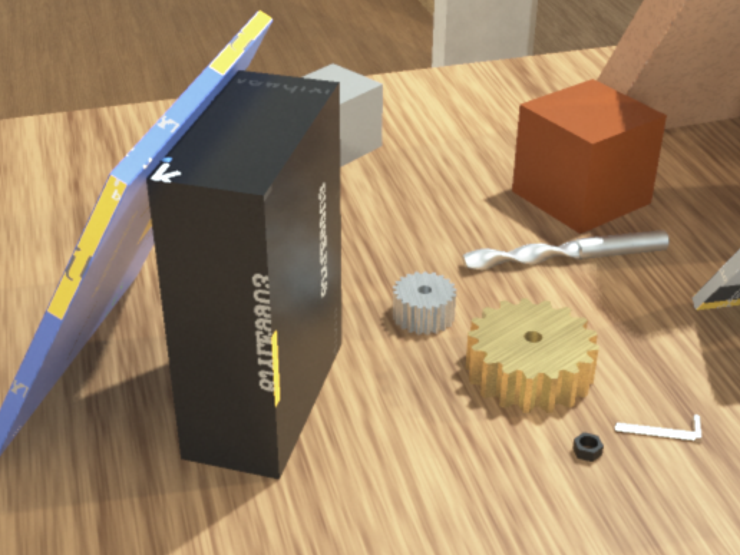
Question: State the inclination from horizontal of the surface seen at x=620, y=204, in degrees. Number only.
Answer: 90

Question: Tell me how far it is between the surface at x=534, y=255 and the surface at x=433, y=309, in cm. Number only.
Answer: 7.0

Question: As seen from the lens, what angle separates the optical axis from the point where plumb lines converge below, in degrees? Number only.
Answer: 55

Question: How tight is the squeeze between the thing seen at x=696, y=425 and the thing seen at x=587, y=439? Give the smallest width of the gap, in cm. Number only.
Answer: 1.1

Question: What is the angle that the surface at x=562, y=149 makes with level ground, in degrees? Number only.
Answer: 90

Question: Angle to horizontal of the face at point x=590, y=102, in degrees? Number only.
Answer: 0

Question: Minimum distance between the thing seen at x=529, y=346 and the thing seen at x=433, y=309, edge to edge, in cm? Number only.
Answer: 1.6

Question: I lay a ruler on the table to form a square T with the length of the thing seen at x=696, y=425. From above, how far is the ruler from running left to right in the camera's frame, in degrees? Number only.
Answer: 80

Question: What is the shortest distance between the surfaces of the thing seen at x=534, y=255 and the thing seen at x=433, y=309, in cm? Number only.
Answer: 2.3

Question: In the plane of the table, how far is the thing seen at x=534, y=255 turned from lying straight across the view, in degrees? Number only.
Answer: 11

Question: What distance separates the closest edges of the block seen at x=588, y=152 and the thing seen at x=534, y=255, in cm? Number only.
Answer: 1.4

